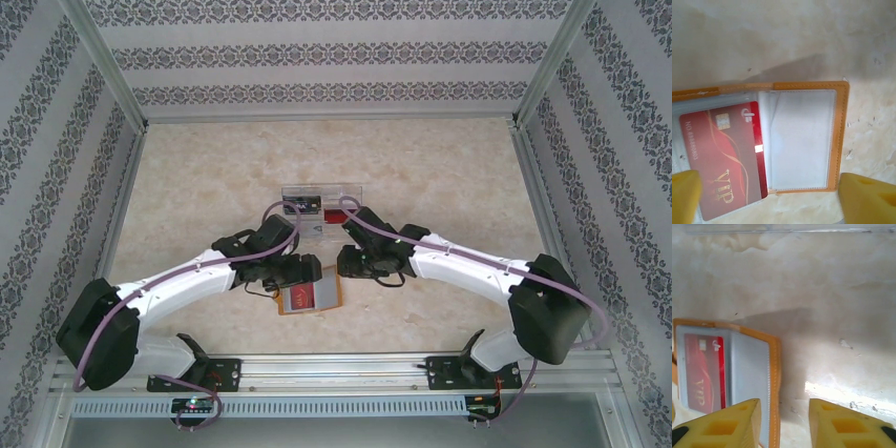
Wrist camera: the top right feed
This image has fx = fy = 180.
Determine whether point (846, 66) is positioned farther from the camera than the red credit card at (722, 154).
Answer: yep
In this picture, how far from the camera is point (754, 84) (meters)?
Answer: 0.145 m
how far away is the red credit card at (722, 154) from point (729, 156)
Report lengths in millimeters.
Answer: 6 mm
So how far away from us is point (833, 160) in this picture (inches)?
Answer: 6.8 in
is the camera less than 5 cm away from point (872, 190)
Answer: nope
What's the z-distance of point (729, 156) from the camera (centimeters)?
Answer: 13.3 cm
